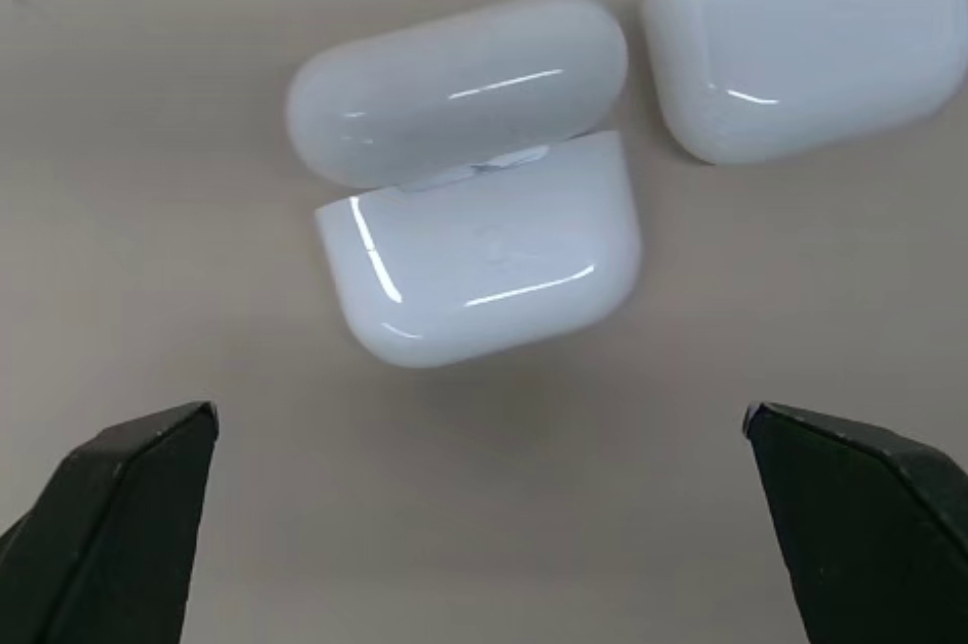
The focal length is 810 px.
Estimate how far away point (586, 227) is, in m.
0.118
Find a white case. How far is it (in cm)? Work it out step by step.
Position in the image: (494, 240)
Edge pixels: (440, 22), (523, 343)
Apparent span = √((523 − 440)² + (343 − 22)²) = 332 px
True span ≈ 4.8 cm
Depth = focal length × true span ÷ apparent span = 810 × 4.8 ÷ 332 = 11.7 cm
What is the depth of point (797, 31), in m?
0.112
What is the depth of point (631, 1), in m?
0.120
